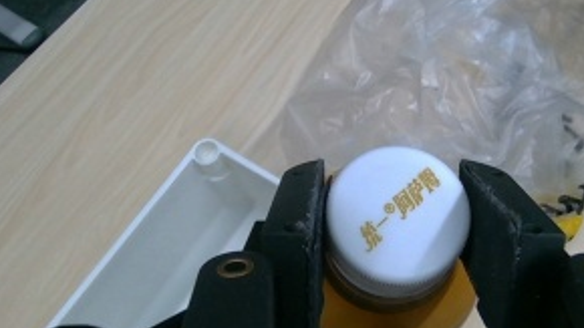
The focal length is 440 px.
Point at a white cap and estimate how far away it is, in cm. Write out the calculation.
Pixel: (397, 210)
Endpoints: (397, 147), (397, 296)
Apparent span = 296 - 147 = 149 px
Real span ≈ 3.1 cm
Distance from the camera = focal length × real span / apparent span = 440 × 3.1 / 149 = 9.2 cm
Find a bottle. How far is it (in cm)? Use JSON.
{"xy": [399, 296], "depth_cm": 9.1}
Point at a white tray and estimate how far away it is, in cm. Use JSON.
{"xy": [192, 224], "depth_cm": 32.4}
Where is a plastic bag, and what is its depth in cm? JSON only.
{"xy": [484, 59], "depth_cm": 39.5}
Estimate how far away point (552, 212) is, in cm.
28.5
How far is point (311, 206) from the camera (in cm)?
8.3
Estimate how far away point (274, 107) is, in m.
0.39
